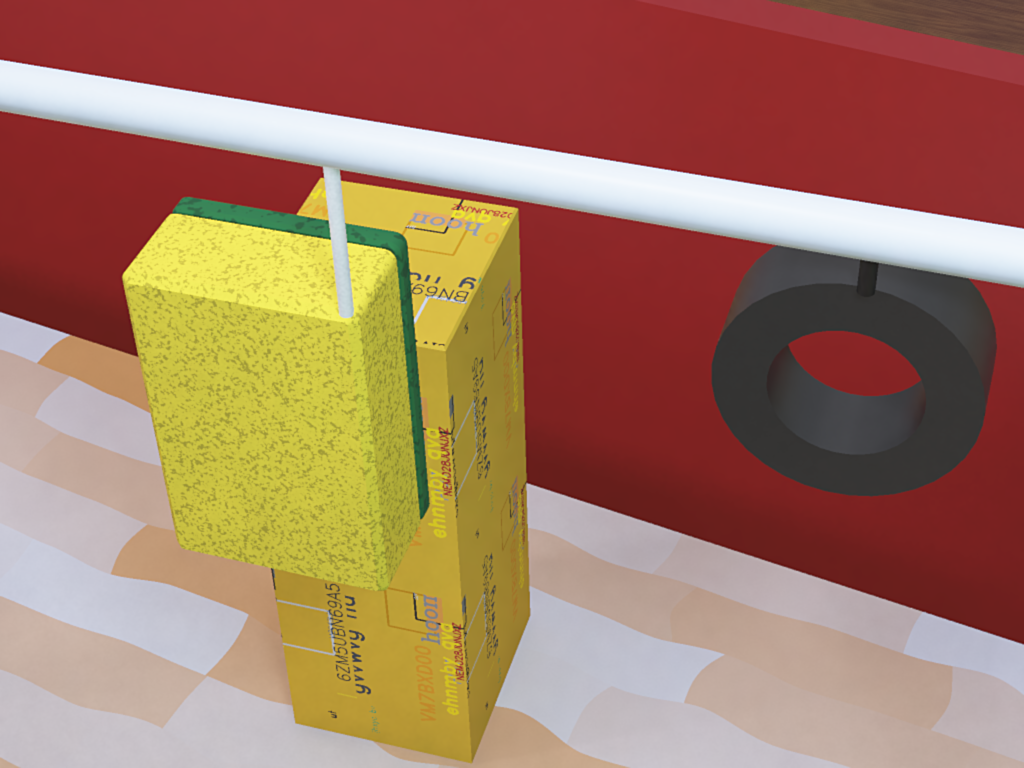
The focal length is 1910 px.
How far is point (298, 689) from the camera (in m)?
0.68
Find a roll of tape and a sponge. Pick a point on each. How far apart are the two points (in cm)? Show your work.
Roll of tape: at (843, 424), depth ~ 40.0 cm
Sponge: at (282, 390), depth ~ 43.2 cm
Difference across the image ~ 12.1 cm
Depth difference = 43.2 - 40.0 = 3.2 cm
Total distance = sqrt(difference across the image**2 + depth difference**2) = sqrt(12.1**2 + 3.2**2) = 12.5 cm
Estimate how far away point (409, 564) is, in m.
0.61
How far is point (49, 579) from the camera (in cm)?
74.8
